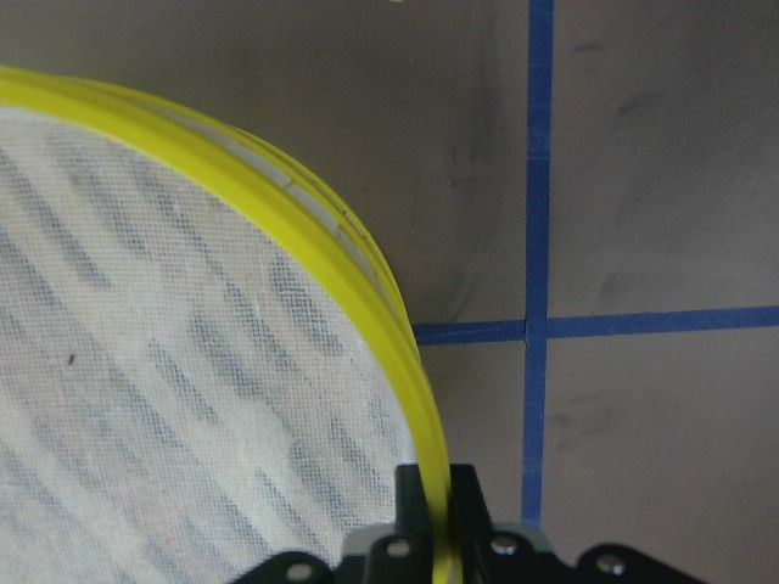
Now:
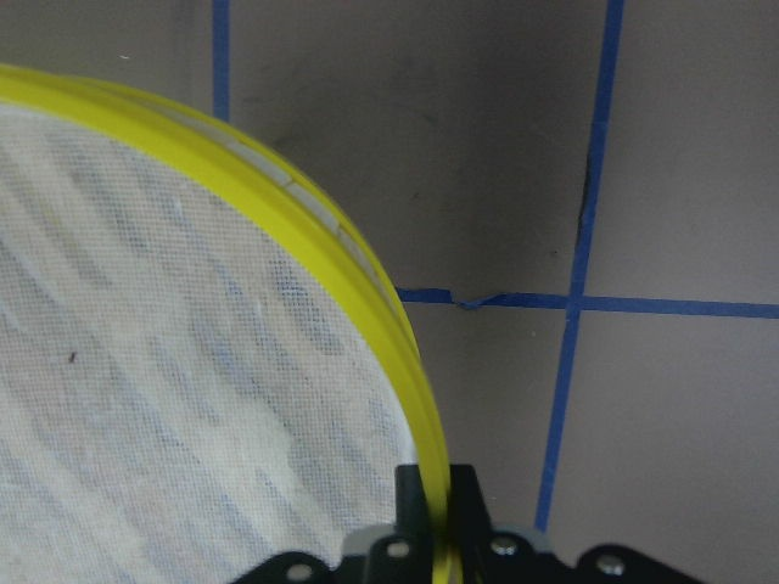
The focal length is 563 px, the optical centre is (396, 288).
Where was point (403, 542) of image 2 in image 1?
on the gripper
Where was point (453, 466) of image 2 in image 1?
on the gripper
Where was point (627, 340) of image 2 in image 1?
out of view
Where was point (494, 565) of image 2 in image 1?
on the gripper
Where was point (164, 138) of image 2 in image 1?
moved
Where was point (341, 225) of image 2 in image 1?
moved
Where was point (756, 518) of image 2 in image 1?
out of view
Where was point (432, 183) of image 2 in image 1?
out of view
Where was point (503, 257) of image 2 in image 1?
out of view
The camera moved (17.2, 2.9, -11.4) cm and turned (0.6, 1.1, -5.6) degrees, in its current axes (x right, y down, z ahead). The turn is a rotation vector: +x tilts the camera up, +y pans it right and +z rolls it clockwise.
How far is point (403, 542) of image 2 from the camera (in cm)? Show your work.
Match in image 1: it moves with the camera, so can't triangulate
Estimated depth ≈ 11.4 cm
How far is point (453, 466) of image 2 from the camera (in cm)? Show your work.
Match in image 1: it moves with the camera, so can't triangulate
Estimated depth ≈ 15.7 cm
